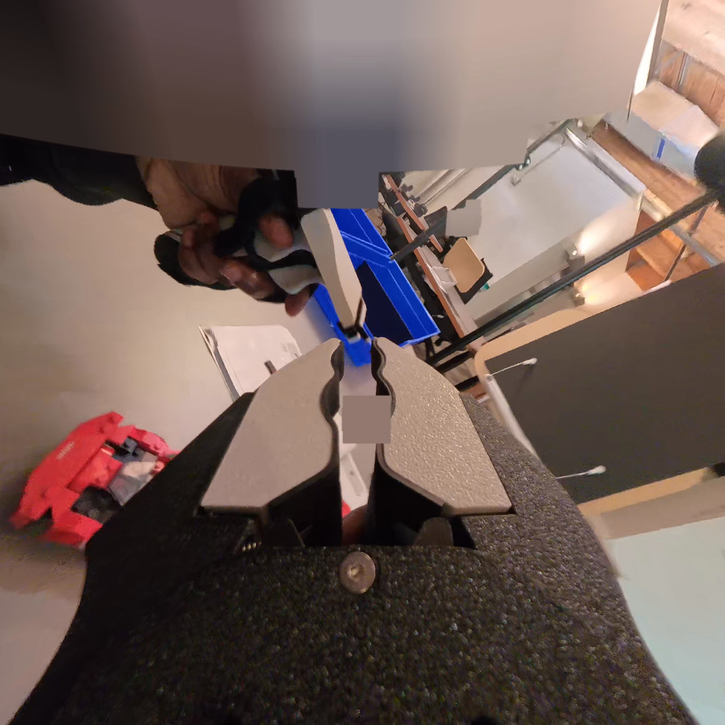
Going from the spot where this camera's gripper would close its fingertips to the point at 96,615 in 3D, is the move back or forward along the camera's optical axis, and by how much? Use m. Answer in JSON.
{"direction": "back", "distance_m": 0.096}

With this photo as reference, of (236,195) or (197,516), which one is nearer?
(197,516)

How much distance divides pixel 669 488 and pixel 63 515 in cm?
70.7

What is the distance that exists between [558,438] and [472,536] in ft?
1.92

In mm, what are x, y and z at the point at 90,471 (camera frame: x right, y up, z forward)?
(-155, -62, 174)

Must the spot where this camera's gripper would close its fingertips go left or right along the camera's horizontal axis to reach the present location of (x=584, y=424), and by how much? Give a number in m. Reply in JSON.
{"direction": "right", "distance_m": 0.388}

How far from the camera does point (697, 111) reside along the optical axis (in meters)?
2.61

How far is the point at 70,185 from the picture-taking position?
18.5cm

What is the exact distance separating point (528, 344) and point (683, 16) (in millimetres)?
3799

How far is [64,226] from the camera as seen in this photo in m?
0.26

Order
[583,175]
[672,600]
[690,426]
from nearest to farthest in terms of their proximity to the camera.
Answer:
[690,426] → [672,600] → [583,175]

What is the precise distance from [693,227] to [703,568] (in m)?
3.71

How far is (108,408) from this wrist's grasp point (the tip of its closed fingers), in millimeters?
203

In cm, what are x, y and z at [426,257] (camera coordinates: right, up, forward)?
(49.2, 80.3, 232.3)

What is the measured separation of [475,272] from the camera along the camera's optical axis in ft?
6.65

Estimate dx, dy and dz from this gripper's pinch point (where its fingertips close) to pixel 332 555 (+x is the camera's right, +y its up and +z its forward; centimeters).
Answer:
(-0.3, -4.2, -9.2)

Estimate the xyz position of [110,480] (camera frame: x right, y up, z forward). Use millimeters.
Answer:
(-147, -69, 178)

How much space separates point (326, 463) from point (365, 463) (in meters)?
0.37

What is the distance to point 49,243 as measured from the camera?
24.5cm

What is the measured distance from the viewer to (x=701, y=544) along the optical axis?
10.568ft

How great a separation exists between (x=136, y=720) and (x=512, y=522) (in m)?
0.06

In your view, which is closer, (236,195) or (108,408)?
(236,195)

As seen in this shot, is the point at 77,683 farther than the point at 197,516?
No

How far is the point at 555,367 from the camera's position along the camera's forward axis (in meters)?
0.57

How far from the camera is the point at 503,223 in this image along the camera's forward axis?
4.88 meters

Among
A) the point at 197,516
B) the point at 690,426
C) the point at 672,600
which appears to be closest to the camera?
the point at 197,516

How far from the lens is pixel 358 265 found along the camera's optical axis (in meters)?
0.63
